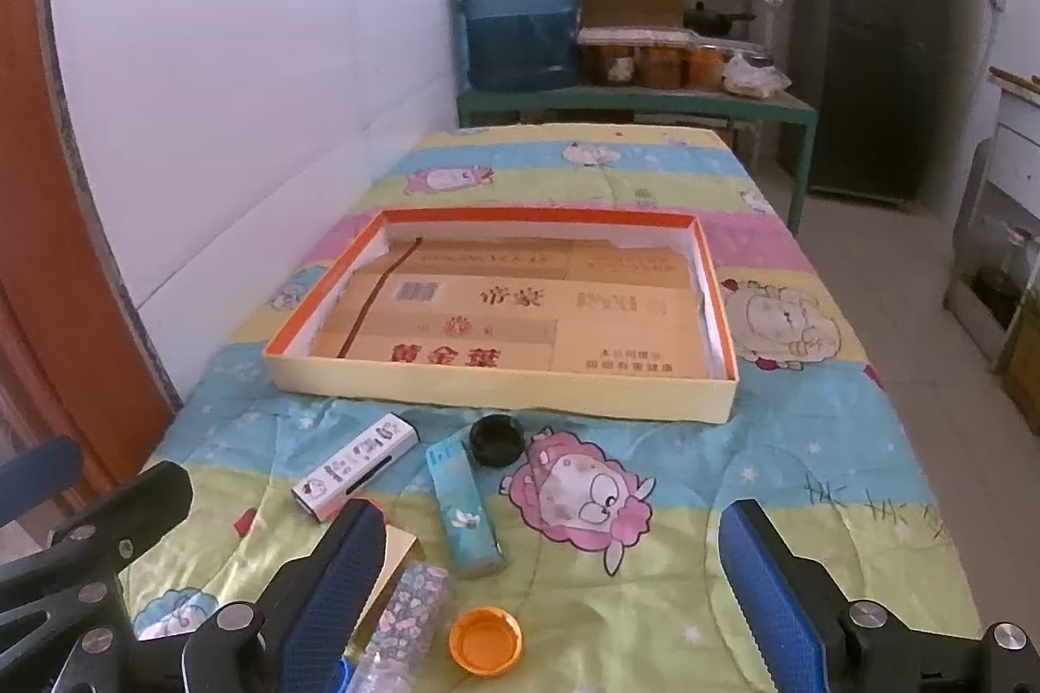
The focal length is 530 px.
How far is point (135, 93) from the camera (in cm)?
24.7
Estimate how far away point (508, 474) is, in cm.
28.0
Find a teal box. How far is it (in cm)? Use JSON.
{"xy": [463, 507], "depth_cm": 25.2}
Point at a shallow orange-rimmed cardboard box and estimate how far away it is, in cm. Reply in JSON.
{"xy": [496, 396], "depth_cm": 30.8}
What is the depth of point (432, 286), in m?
0.411
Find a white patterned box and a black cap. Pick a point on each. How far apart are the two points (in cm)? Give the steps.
White patterned box: pixel (355, 463), depth ≈ 27.5 cm
Black cap: pixel (496, 439), depth ≈ 29.1 cm
Gap across the image ≈ 7.9 cm
Depth gap = 29.1 - 27.5 = 1.6 cm
Total distance = sqrt(gap across the image^2 + depth gap^2) = sqrt(7.9^2 + 1.6^2) = 8.1 cm
